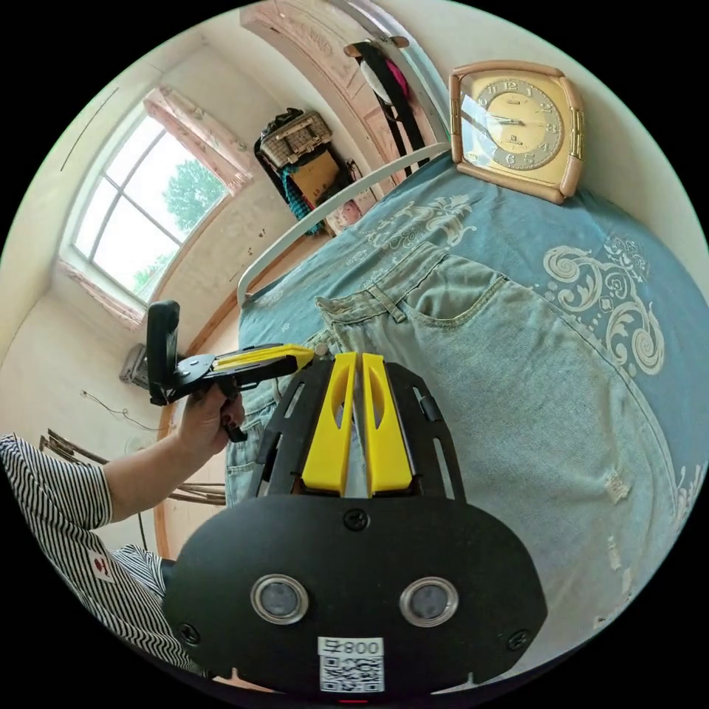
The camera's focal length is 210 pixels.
The Euclidean distance from the surface at 454,211 to the surface at 233,269 measures 281.3 centimetres.
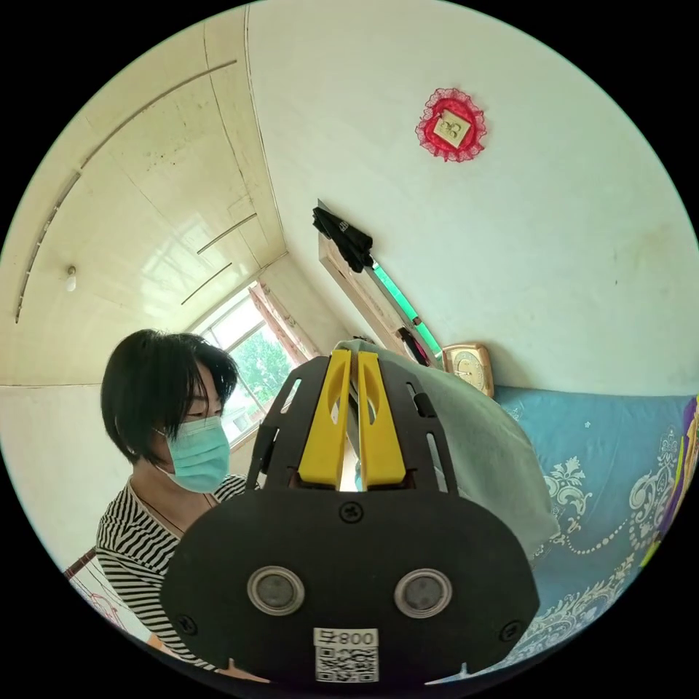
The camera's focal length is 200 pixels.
The Euclidean distance from the surface at 464,199 to the surface at 317,320 measures 297.1 centimetres.
